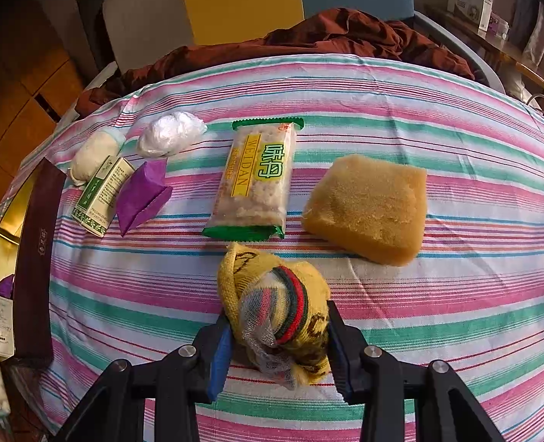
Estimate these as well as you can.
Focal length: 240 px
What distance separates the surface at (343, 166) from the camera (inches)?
approximately 5.5 in
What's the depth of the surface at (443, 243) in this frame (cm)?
approximately 13.5 cm
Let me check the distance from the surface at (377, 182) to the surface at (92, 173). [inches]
approximately 11.1 in
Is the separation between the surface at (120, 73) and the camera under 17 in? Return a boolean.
false
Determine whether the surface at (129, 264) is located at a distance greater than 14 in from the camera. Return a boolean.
false
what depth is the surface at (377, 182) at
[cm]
approximately 12.6 cm
